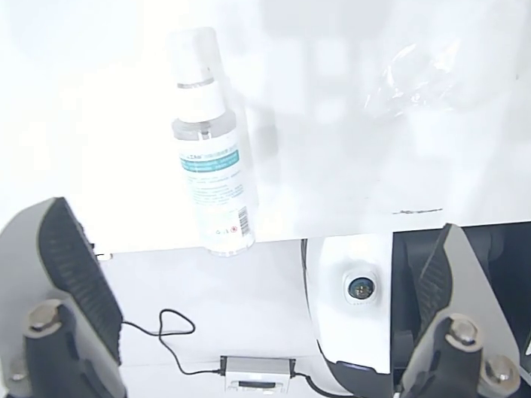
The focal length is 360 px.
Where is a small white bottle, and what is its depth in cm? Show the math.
Pixel: (205, 135)
Edge pixels: (185, 31), (230, 255)
Apparent span = √((230 - 185)² + (255 - 31)²) = 228 px
True span ≈ 14.0 cm
Distance from the camera = focal length × true span / apparent span = 360 × 14.0 / 228 = 22.1 cm
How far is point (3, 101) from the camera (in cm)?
22.5
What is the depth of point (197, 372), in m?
1.29
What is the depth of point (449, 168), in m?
0.25
